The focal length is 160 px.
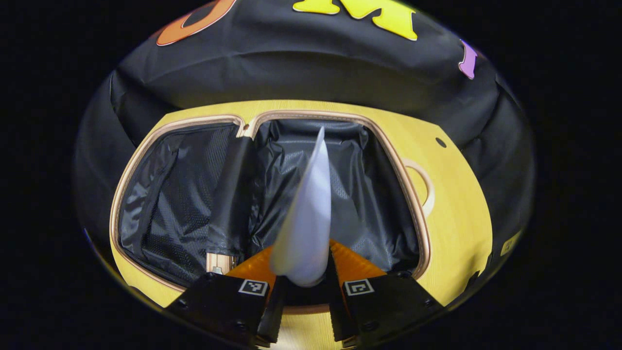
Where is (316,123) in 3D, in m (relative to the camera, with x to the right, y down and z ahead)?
(0.011, -0.107, 0.256)

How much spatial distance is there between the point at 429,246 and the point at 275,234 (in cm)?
18.9

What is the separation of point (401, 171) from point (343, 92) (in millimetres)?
315

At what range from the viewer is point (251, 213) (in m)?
0.172

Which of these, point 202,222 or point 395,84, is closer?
point 202,222

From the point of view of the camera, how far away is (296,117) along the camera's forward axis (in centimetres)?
24.6

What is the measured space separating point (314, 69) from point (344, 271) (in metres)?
0.427

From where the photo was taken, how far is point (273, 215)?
0.189m

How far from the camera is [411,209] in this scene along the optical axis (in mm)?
159

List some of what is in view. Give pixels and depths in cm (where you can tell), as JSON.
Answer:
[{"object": "open suitcase", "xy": [272, 194], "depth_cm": 20.8}, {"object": "yellow table", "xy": [456, 209]}, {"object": "white tube", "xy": [307, 219]}]

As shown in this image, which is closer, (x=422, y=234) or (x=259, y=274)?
(x=259, y=274)

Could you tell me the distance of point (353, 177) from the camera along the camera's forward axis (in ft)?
0.795

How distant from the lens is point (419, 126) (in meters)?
0.416

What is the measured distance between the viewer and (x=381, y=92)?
1.155ft

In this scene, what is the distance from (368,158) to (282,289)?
254 millimetres

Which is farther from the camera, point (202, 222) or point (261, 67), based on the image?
point (261, 67)

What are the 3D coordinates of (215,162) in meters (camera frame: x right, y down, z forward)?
(-0.131, -0.023, 0.186)

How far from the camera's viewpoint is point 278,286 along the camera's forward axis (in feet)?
0.208
